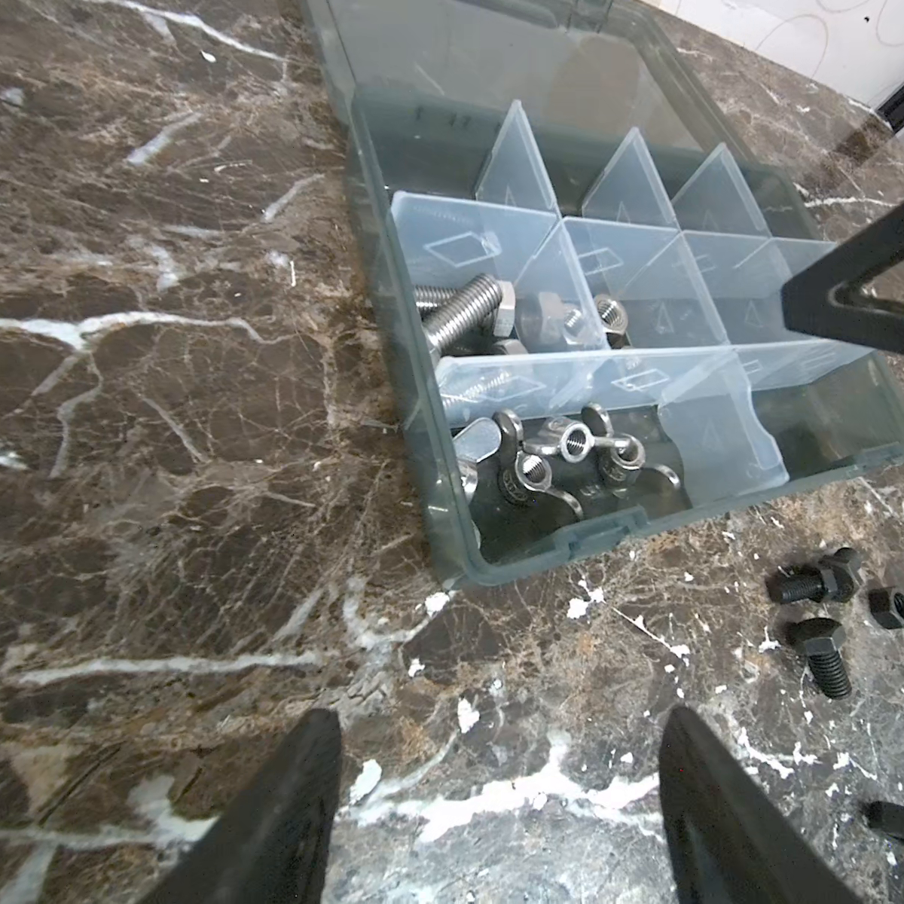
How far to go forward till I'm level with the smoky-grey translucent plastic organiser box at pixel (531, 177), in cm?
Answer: 19 centimetres
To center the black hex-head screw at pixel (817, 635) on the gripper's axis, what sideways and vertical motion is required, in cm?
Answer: right: 16 centimetres, down: 10 centimetres
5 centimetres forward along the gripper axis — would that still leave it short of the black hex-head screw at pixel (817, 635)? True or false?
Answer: true
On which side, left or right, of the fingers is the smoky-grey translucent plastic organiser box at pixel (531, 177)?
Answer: right
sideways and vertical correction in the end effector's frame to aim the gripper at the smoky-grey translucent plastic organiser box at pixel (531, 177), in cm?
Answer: right: 2 centimetres, up: 9 centimetres
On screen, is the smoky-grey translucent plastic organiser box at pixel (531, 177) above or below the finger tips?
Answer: above
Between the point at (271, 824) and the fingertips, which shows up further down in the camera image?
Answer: the point at (271, 824)
